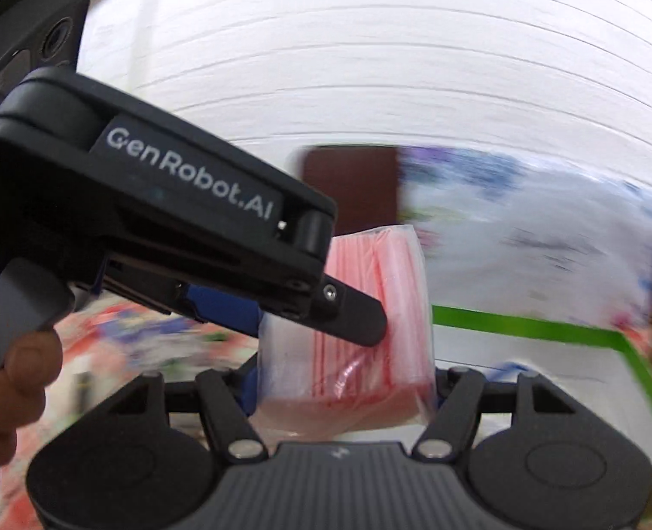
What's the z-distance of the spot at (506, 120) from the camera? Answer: 390 mm
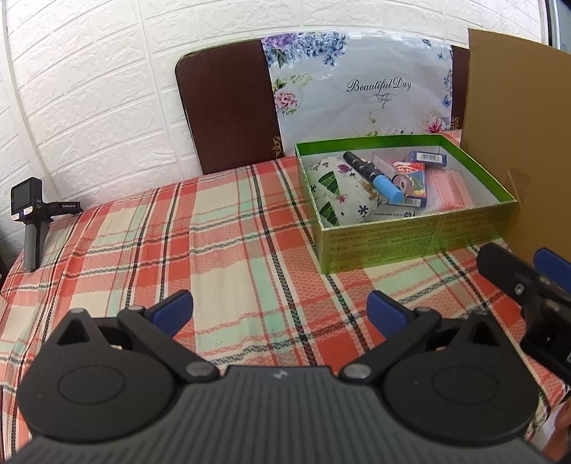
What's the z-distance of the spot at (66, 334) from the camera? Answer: 64 mm
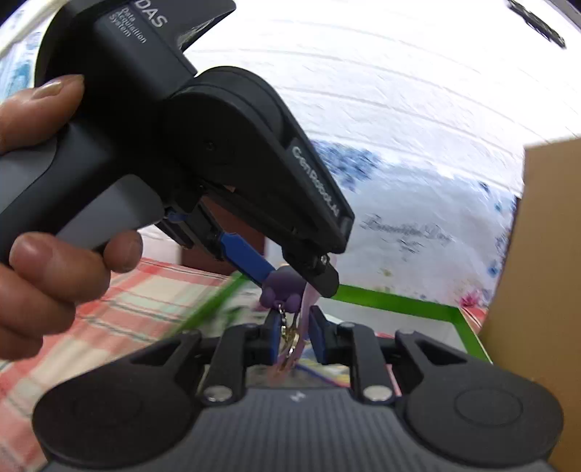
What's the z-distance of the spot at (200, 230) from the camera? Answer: 146 mm
